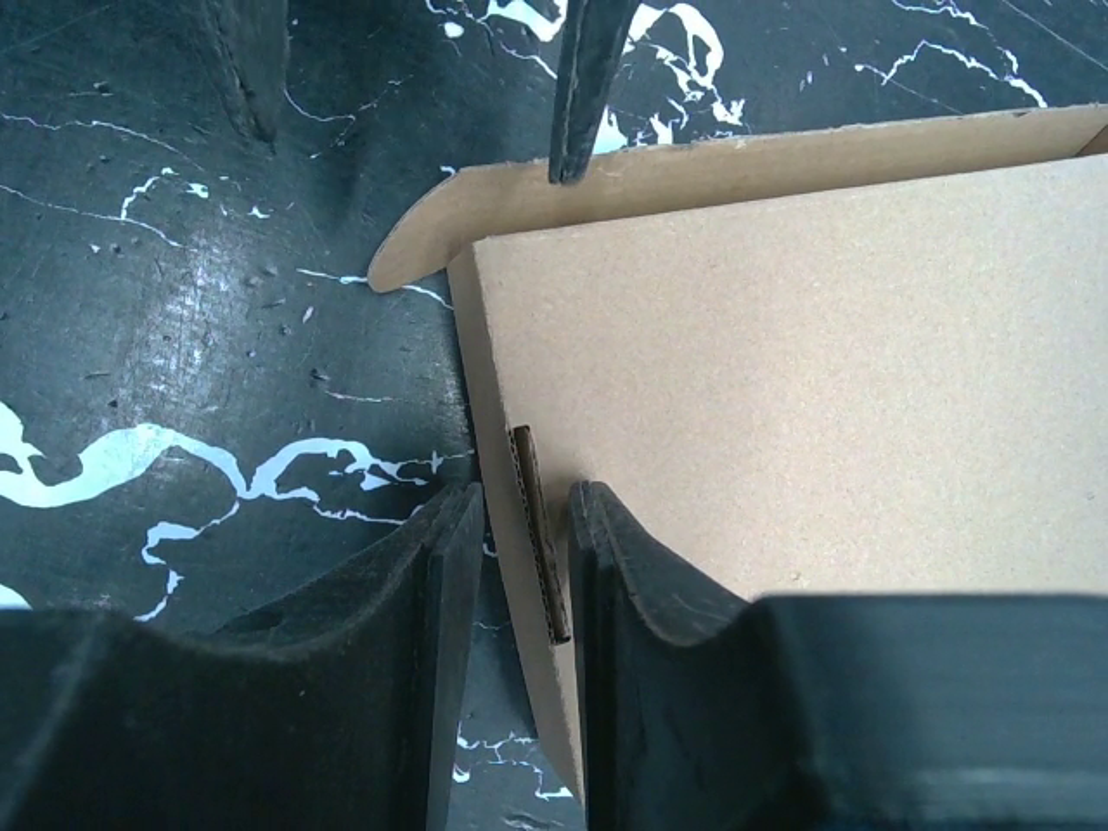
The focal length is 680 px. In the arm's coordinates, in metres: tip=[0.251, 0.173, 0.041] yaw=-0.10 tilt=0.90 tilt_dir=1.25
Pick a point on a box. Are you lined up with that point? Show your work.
Box: pixel (821, 347)
Spot straight below the gripper: (518, 498)
Gap right in the picture ≈ 0.074 m
Gap up in the picture ≈ 0.035 m
Picture right, in the arm's axes = (cos(yaw), sin(yaw)) = (cos(-0.10), sin(-0.10)) = (0.995, -0.100)
Picture up, in the arm's axes = (-sin(yaw), cos(yaw)) = (0.100, 0.995)
Move = gap right × picture right + gap up × picture up = 0.074 × (0.995, -0.100) + 0.035 × (0.100, 0.995) = (0.077, 0.027) m
Target = tip + move = (0.251, 0.173) + (0.077, 0.027) = (0.328, 0.200) m
Distance to move = √(0.077² + 0.027²) = 0.082 m
Lined up (within 0.02 m)? 0.082 ≥ 0.02, so no
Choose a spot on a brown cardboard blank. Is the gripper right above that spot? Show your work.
Brown cardboard blank: pixel (478, 203)
Spot straight below the gripper: (518, 498)
Gap right in the picture ≈ -0.005 m
Gap up in the picture ≈ 0.069 m
Picture right, in the arm's axes = (cos(yaw), sin(yaw)) = (cos(-0.10), sin(-0.10)) = (0.995, -0.100)
Picture up, in the arm's axes = (-sin(yaw), cos(yaw)) = (0.100, 0.995)
Move = gap right × picture right + gap up × picture up = -0.005 × (0.995, -0.100) + 0.069 × (0.100, 0.995) = (0.002, 0.069) m
Target = tip + move = (0.251, 0.173) + (0.002, 0.069) = (0.253, 0.242) m
Distance to move = √(0.002² + 0.069²) = 0.069 m
Lined up (within 0.02 m)? 0.069 ≥ 0.02, so no
